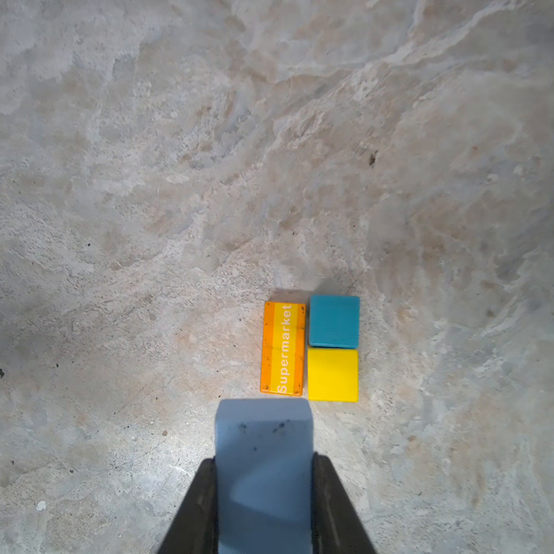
Measure the light-blue block seen at x=333, y=310 to the light blue block seen at x=261, y=428, straight line.
A: 25.3 cm B: 11.2 cm C: 16.9 cm
=> B
Compare the depth of the yellow block seen at x=333, y=364 and the light blue block seen at x=261, y=428. Which is farther?
A: the yellow block B: the light blue block
=> A
What would you say the width of the yellow block seen at x=333, y=364 is?
A: 3.0 cm B: 1.7 cm
=> A
Ignore everything else; how wide is the light-blue block seen at x=333, y=310?
A: 3.0 cm B: 0.6 cm C: 6.5 cm D: 1.4 cm
=> A
